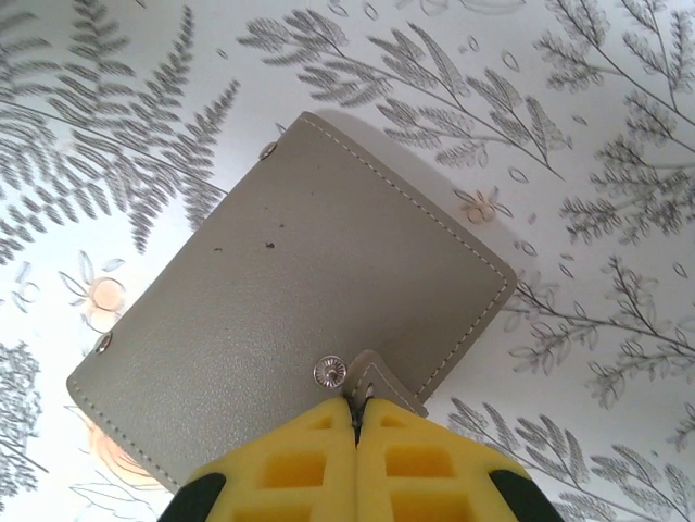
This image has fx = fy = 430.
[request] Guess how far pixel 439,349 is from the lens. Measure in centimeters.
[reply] 11.6 centimeters
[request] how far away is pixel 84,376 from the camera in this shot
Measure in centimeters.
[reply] 11.6 centimeters
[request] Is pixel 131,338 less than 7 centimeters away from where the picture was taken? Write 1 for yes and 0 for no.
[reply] 0
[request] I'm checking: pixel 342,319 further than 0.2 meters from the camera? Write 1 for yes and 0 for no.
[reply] 0
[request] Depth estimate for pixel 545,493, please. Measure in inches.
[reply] 5.3 inches
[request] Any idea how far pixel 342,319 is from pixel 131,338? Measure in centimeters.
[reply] 5.8 centimeters
